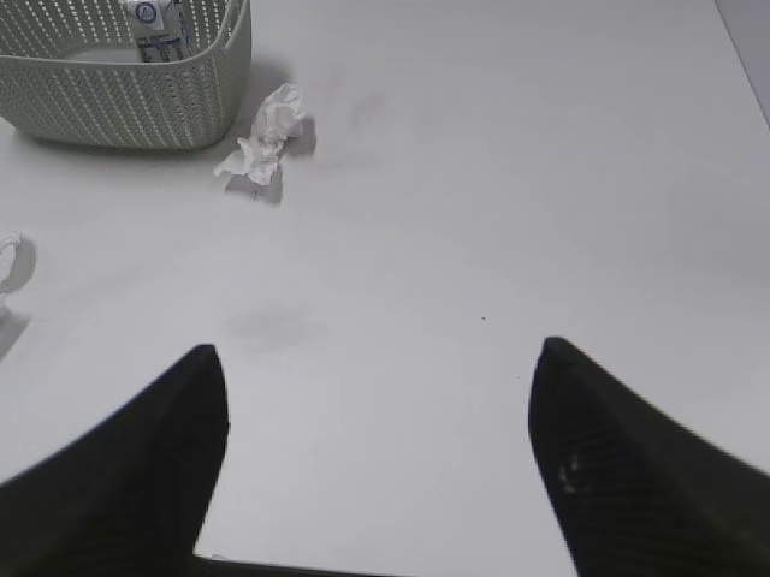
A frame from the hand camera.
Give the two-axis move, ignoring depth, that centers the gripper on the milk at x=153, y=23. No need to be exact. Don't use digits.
Left sixteen centimetres, then up six centimetres
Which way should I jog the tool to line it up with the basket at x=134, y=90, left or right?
Left
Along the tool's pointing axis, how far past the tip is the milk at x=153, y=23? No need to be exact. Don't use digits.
Thirty-seven centimetres
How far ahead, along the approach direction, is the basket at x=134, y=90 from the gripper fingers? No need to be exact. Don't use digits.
Thirty-two centimetres
